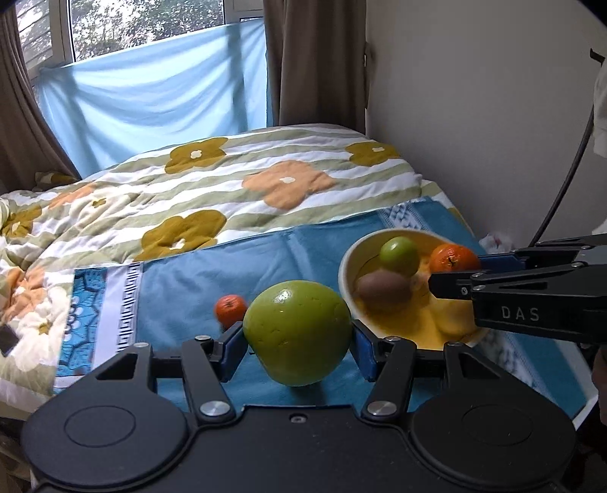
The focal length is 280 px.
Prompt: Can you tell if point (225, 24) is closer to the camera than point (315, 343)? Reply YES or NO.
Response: NO

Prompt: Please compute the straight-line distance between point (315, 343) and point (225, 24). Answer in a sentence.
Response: The segment joining point (315, 343) and point (225, 24) has a length of 160.3 cm.

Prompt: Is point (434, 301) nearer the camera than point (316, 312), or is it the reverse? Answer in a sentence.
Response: Measured from the camera, the closer of point (434, 301) and point (316, 312) is point (316, 312).

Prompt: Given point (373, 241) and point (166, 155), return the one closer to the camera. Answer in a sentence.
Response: Out of point (373, 241) and point (166, 155), closest to the camera is point (373, 241).

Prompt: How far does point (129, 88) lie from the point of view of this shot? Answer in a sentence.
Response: The scene depth at point (129, 88) is 107.7 cm.

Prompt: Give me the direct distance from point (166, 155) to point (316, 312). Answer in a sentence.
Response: Measured in 3D, the distance from point (166, 155) to point (316, 312) is 122.6 cm.

